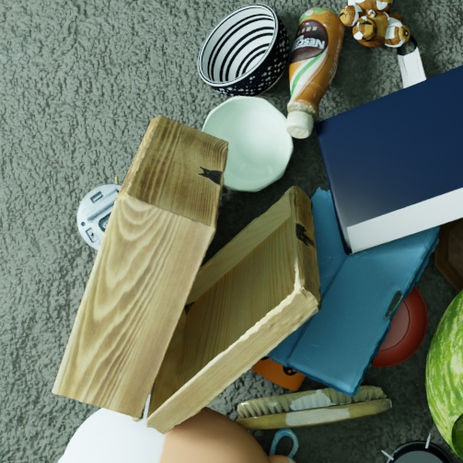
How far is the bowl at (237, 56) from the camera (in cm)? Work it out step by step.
Edge pixels: (199, 50), (289, 50)
True span parallel to the image plane: about 11.3 cm
Apparent span = 289 - 199 = 90 px
Focal length: about 840 px
Depth = focal length * true span / apparent span = 840 * 11.3 / 90 = 105.5 cm
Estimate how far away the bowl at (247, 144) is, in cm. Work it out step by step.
Edge pixels: (232, 97), (268, 186)
True span parallel to the image plane: about 12.1 cm
Apparent span = sqrt((268 - 232)^2 + (186 - 97)^2) = 96 px
Depth = focal length * true span / apparent span = 840 * 12.1 / 96 = 105.9 cm
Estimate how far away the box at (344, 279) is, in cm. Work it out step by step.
Edge pixels: (329, 190), (271, 360)
True span parallel to the image plane: about 21.0 cm
Apparent span = sqrt((329 - 271)^2 + (360 - 190)^2) = 180 px
Depth = focal length * true span / apparent span = 840 * 21.0 / 180 = 98.0 cm
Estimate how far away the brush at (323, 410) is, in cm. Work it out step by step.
Edge pixels: (235, 418), (388, 397)
True span parallel to the image plane: about 19.1 cm
Apparent span = sqrt((388 - 235)^2 + (418 - 397)^2) = 154 px
Depth = focal length * true span / apparent span = 840 * 19.1 / 154 = 104.2 cm
